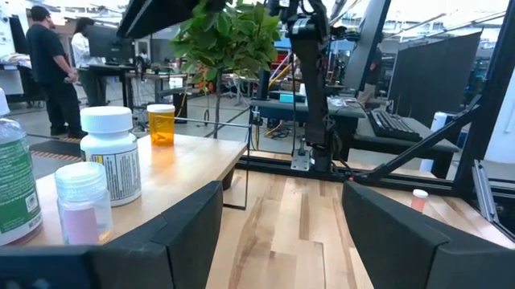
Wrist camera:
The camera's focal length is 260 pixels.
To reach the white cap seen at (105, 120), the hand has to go left.
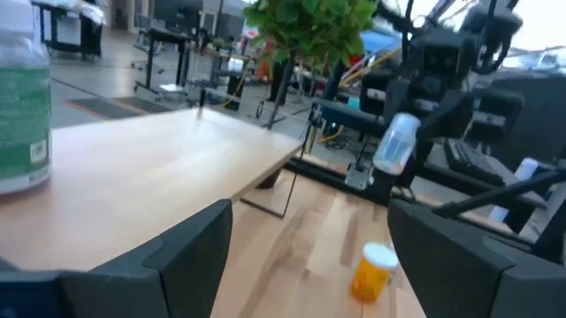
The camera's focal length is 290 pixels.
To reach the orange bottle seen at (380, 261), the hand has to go right.
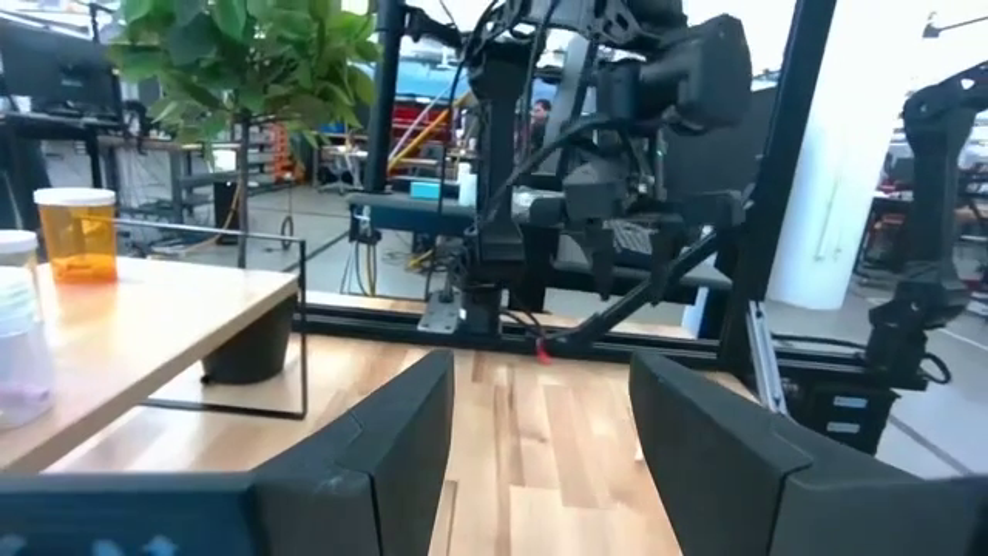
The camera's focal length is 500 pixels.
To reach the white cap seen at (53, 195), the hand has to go left.
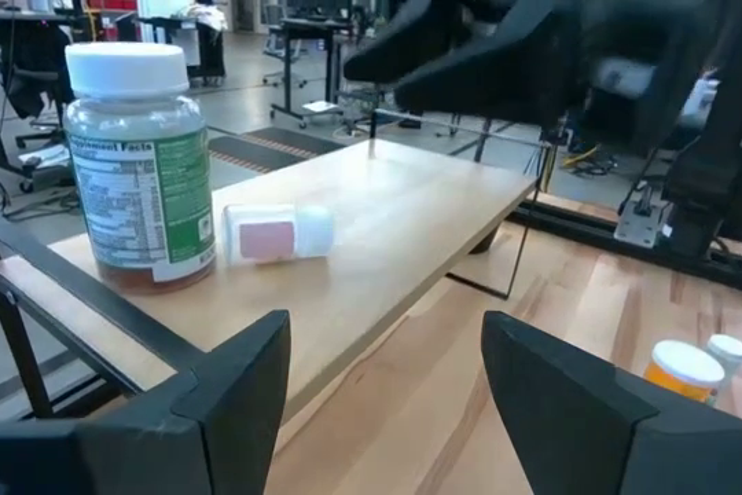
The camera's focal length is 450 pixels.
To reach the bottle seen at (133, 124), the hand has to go left.
